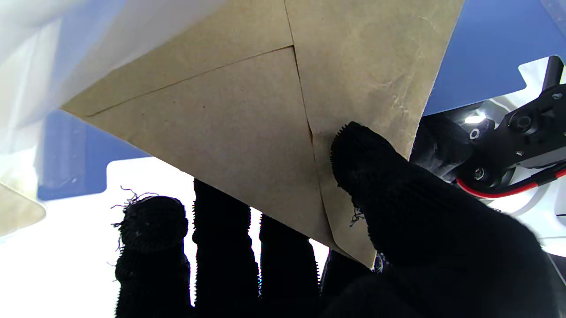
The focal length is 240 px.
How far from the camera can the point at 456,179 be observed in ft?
0.639

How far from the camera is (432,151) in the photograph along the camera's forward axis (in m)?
0.169

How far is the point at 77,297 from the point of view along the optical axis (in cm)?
31.1

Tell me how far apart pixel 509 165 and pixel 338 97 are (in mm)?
150

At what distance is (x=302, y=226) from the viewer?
100 mm

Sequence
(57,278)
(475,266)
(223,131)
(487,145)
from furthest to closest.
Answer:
1. (57,278)
2. (487,145)
3. (223,131)
4. (475,266)

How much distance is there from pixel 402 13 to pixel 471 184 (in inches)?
5.75

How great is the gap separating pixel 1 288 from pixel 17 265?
0.025 m

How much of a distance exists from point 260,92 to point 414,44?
0.083 m

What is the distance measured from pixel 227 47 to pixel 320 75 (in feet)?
0.131

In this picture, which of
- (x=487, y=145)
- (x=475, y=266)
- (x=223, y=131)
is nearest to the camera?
(x=475, y=266)

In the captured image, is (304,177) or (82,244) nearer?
(304,177)

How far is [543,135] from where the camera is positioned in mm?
149

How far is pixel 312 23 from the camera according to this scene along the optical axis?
10.5cm

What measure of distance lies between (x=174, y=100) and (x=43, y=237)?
0.335 metres

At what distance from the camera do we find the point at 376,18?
0.375 feet

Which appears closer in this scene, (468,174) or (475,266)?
(475,266)

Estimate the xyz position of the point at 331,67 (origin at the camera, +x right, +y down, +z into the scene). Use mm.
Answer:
(23, -40, 106)

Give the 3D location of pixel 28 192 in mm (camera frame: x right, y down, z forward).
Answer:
(-290, 39, 275)

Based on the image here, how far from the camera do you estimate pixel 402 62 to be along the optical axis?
0.116m

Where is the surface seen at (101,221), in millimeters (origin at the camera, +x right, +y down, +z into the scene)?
(-249, 89, 337)

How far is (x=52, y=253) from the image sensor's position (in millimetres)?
292
